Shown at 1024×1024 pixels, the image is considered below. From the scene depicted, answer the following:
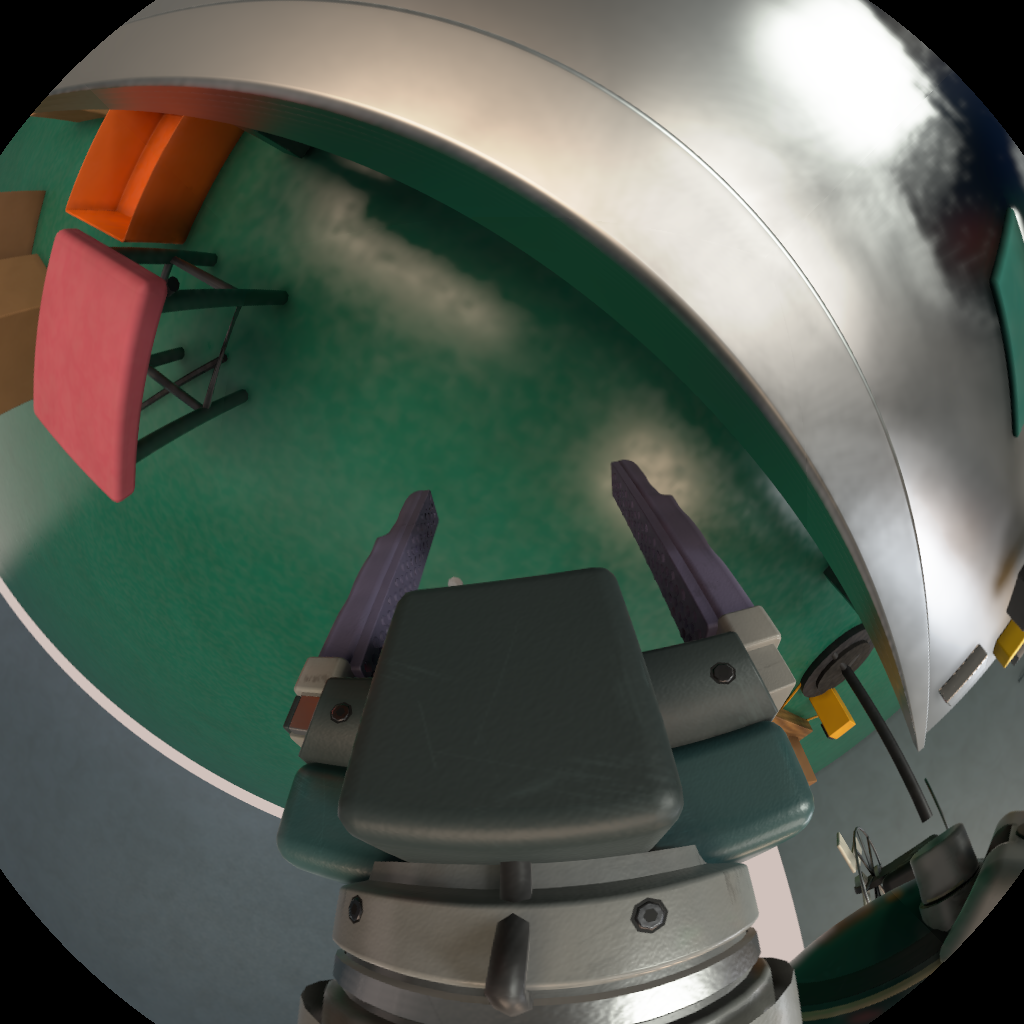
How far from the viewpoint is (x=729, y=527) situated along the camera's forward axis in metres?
1.12

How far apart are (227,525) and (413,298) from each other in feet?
3.39

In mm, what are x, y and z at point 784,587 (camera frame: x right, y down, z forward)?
(1142, 316, 1268)

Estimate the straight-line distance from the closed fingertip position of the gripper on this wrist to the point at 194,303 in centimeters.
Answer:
75.6

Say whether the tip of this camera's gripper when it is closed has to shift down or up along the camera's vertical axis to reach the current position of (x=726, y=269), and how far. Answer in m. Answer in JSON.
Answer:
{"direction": "up", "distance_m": 0.033}

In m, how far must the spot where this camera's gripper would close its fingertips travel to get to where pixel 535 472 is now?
0.87

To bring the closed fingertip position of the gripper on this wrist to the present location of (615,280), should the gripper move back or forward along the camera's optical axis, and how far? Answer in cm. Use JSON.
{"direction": "back", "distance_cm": 10.8}

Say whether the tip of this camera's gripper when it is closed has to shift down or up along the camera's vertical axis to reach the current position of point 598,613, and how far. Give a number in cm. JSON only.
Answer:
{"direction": "down", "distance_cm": 2.1}

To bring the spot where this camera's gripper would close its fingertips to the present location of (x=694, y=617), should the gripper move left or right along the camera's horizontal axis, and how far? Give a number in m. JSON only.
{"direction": "right", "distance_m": 0.039}

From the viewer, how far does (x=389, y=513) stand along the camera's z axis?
108.7cm

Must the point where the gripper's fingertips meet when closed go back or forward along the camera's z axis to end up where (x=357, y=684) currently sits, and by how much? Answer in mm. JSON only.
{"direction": "back", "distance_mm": 105}

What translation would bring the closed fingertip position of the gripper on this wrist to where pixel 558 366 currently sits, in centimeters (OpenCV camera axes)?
(11.2, -35.4, 72.0)

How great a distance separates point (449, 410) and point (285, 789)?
4.20m

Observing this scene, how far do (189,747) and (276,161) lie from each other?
5.09m

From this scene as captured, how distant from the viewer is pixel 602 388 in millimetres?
914

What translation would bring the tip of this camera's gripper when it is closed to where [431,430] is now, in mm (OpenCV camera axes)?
(-218, -207, 798)

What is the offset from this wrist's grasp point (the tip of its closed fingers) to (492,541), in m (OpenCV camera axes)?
(-0.064, 0.098, 0.967)

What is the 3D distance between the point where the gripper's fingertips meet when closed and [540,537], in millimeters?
968

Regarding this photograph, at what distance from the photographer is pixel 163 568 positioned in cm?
122.2

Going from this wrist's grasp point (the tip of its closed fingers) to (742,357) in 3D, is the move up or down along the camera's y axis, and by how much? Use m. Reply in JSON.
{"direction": "up", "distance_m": 0.019}
